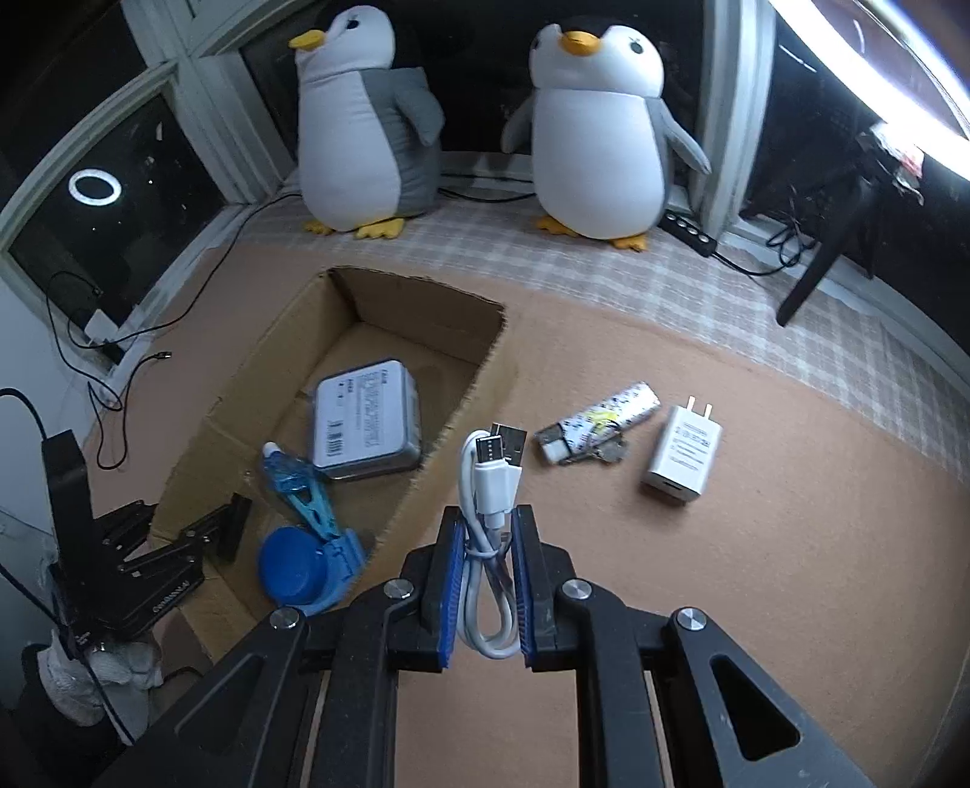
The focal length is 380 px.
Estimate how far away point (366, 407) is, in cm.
22.5
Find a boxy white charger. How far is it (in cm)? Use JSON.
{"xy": [682, 458], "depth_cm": 19.0}
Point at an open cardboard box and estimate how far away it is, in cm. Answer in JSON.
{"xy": [467, 413], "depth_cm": 18.3}
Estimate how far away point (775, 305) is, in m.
0.252
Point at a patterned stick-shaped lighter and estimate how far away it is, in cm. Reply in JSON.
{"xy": [598, 425], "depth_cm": 22.1}
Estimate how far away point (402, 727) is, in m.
0.166
